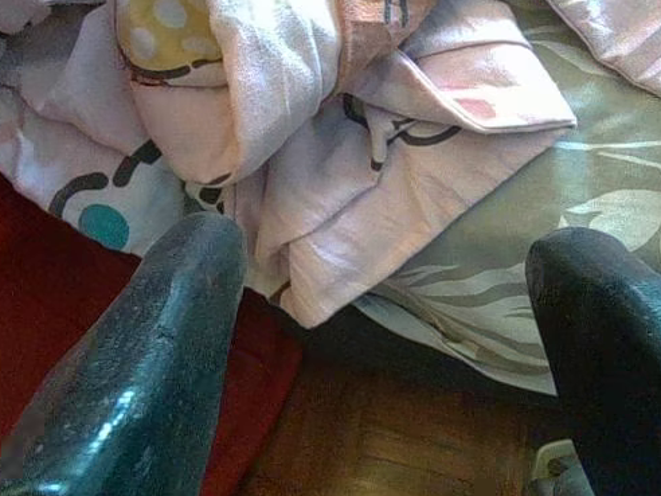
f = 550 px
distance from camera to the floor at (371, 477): 58.9cm
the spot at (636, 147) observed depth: 24.9cm
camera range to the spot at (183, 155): 23.4cm
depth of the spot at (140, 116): 24.5cm
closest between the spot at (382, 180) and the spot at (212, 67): the spot at (212, 67)
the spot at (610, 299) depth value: 7.3cm
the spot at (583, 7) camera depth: 24.5cm
